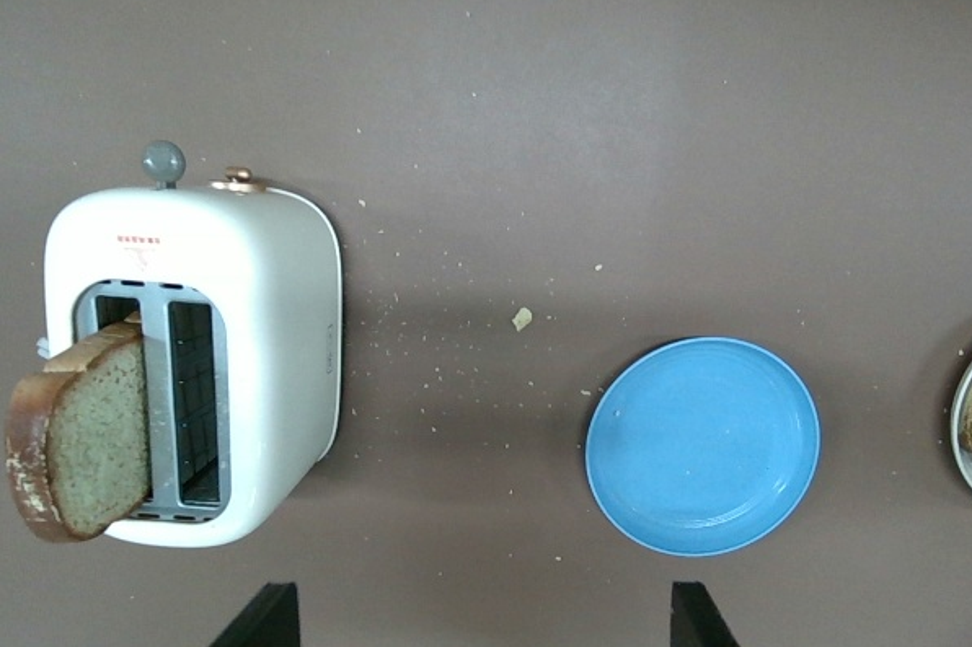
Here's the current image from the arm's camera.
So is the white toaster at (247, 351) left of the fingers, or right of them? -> left
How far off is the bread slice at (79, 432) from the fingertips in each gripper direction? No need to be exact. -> left: 223 millimeters, up: 9 millimeters, forward: 162 millimeters
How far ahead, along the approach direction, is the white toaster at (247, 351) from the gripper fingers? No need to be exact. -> 204 millimeters
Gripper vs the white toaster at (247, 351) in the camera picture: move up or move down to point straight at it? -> up
